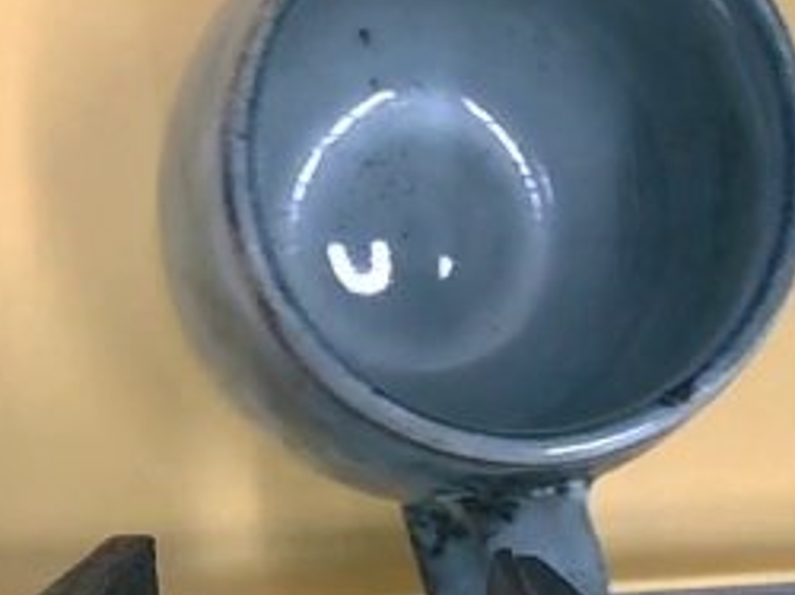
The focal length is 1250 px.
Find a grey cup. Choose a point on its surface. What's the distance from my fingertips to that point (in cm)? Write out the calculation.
Where the fingertips would meet: at (315, 580), depth ≈ 14.9 cm
Grey cup: at (494, 138), depth ≈ 24.0 cm
Forward = object depth − fingertip depth = 24.0 − 14.9 = 9.1 cm
Right of the fingertips ≈ 3.3 cm
Down from the fingertips ≈ -7.5 cm
Distance = √(forward² + right² + down²) = √(9.1² + 3.3² + (-7.5)²) = 12.2 cm
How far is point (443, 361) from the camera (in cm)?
24.2
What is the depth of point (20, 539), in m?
0.24
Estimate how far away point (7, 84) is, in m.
0.23
